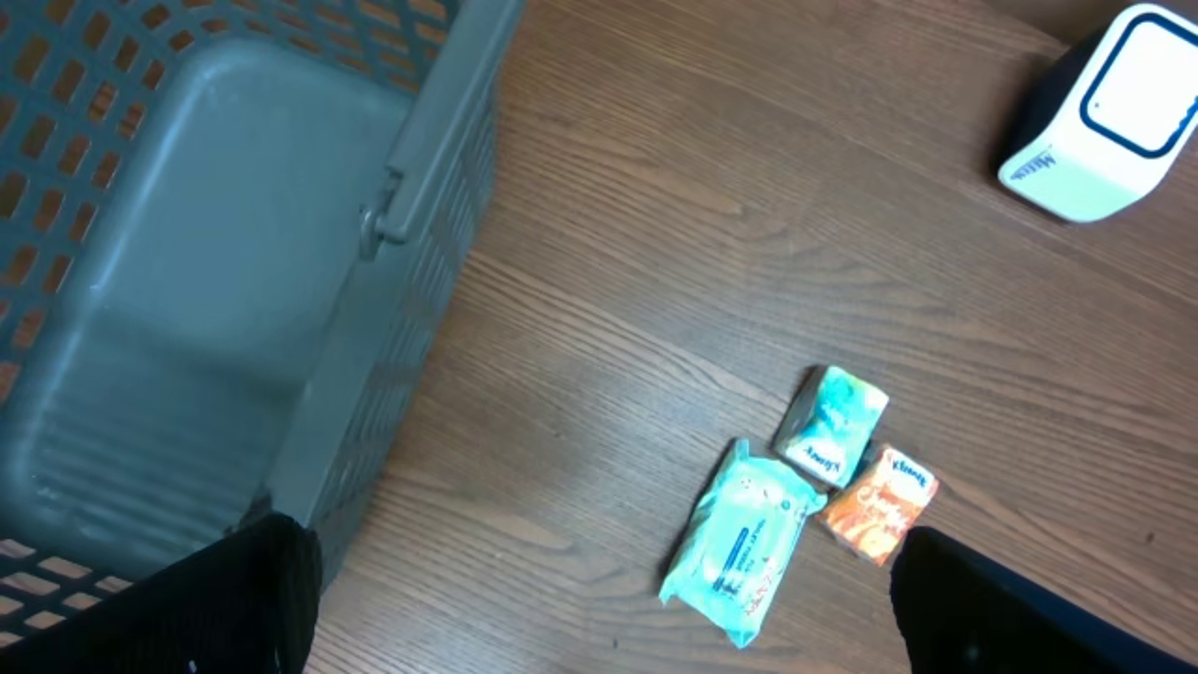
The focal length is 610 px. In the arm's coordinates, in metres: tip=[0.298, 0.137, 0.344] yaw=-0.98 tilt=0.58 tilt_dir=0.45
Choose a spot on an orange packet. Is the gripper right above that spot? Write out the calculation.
Orange packet: pixel (875, 508)
Where the gripper would land: (557, 442)
Gap right in the picture ≈ 0.223 m
Gap up in the picture ≈ -0.043 m
Picture right, in the arm's axes = (cos(yaw), sin(yaw)) = (cos(-0.98), sin(-0.98)) = (0.557, -0.830)
Picture up, in the arm's axes = (-sin(yaw), cos(yaw)) = (0.830, 0.557)
Move = gap right * picture right + gap up * picture up = 0.223 * (0.557, -0.830) + (-0.043) * (0.830, 0.557) = (0.089, -0.209) m
New position = tip + move = (0.298, 0.137) + (0.089, -0.209) = (0.387, -0.072) m
Length of the move = sqrt(0.089^2 + (-0.209)^2) = 0.227 m
Lined up (within 0.02 m)? 0.227 >= 0.02, so no
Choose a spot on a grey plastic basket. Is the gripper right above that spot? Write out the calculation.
Grey plastic basket: pixel (248, 139)
Where the gripper would land: (557, 442)
Gap right in the picture ≈ -0.221 m
Gap up in the picture ≈ 0.209 m
Picture right, in the arm's axes = (cos(yaw), sin(yaw)) = (cos(-0.98), sin(-0.98)) = (0.557, -0.830)
Picture up, in the arm's axes = (-sin(yaw), cos(yaw)) = (0.830, 0.557)
Move = gap right * picture right + gap up * picture up = -0.221 * (0.557, -0.830) + 0.209 * (0.830, 0.557) = (0.050, 0.300) m
New position = tip + move = (0.298, 0.137) + (0.050, 0.300) = (0.348, 0.437) m
Length of the move = sqrt(0.050^2 + 0.300^2) = 0.304 m
Lined up (within 0.02 m)? 0.304 >= 0.02, so no
